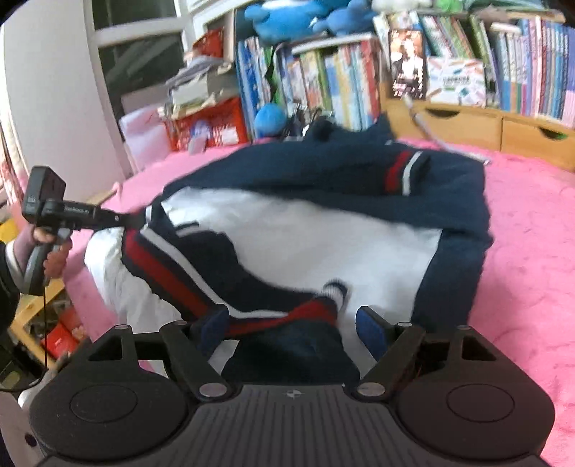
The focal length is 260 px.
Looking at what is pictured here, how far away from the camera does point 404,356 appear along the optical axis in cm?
7.0

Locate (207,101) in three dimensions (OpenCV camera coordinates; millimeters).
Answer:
(-211, -356, 567)

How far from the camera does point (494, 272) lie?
0.172 meters

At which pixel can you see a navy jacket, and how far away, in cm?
[324,180], 31.7 cm

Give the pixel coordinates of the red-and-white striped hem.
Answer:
(172,266)

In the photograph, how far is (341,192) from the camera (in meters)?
0.298

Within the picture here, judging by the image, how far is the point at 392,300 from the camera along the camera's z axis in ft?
0.538

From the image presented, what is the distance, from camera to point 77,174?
0.584m

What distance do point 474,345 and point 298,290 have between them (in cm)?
13.2

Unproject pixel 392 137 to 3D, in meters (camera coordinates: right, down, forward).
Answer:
(0.163, -0.182, 0.400)

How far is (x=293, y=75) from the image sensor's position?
0.549m

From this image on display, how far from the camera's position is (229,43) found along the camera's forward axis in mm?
525

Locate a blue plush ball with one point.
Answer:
(270,118)

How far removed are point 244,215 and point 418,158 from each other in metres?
0.221

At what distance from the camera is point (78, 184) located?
1.959 ft

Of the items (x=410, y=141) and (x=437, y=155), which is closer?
(x=437, y=155)

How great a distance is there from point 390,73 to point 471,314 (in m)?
0.509

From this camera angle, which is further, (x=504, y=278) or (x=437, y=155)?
(x=437, y=155)

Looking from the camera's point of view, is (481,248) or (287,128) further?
(287,128)

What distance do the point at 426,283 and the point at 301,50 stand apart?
0.581 m

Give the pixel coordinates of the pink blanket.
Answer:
[532, 252]

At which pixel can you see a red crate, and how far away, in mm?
(212,126), 702 mm
